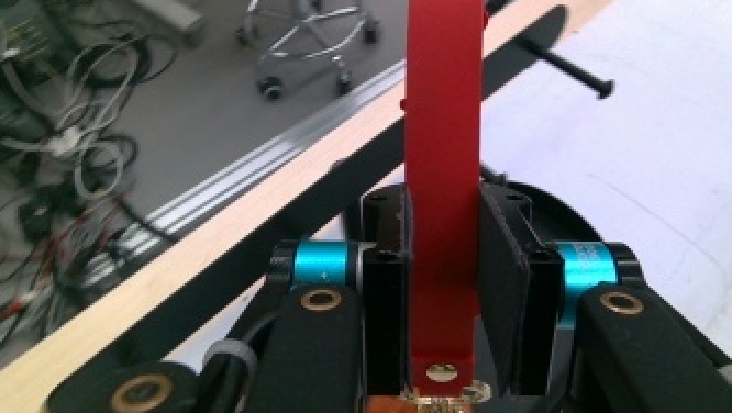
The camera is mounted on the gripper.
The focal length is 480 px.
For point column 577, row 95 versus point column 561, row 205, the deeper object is point column 577, row 95.
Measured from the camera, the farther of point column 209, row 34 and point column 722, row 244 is point column 209, row 34.
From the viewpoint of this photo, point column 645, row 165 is 0.385 metres away.
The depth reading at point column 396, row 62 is 1.328 metres.
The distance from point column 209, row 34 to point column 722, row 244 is 1.405 metres.
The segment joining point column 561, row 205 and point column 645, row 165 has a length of 0.107 metres.
